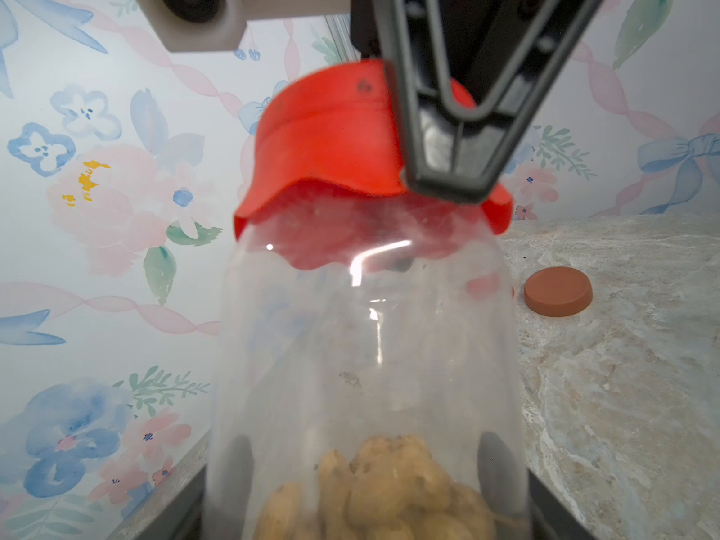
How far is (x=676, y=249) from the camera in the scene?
0.408 metres

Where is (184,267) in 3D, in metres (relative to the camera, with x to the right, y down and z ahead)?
(-0.302, -0.004, 0.528)

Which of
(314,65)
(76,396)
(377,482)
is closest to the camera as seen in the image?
(377,482)

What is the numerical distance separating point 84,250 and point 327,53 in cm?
59.3

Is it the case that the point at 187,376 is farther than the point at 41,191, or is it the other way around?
the point at 187,376

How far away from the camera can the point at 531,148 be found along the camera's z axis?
0.584 meters

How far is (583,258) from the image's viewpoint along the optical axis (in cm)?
46.5

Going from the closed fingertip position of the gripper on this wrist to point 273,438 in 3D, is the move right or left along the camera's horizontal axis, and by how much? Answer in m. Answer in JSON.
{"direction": "left", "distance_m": 0.017}

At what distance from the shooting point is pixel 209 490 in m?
0.066

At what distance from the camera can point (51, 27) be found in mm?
410

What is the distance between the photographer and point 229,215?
0.571 m

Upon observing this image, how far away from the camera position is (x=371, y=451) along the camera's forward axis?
0.049 meters

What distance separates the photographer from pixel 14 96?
1.286 feet

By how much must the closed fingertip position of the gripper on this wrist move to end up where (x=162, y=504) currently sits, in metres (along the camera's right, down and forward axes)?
(-0.299, 0.279, 0.360)

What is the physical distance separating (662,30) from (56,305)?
2.943 ft

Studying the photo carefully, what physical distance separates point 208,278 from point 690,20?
0.785 m

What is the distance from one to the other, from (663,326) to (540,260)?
187mm

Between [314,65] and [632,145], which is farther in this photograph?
[314,65]

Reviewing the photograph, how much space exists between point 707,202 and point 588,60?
28.0 cm

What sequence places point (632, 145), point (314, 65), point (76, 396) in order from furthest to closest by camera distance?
1. point (314, 65)
2. point (632, 145)
3. point (76, 396)

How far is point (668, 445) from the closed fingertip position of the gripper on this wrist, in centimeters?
32.8

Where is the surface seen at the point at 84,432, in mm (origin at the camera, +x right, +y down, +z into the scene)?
(-409, 226, 452)

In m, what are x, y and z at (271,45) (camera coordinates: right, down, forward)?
(-0.175, -0.414, 0.606)

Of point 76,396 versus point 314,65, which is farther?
point 314,65

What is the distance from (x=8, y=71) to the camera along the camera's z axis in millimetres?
388

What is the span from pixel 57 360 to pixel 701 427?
74.6 centimetres

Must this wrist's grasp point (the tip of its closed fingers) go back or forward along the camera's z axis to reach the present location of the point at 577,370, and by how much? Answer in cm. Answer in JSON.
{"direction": "forward", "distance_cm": 24.5}
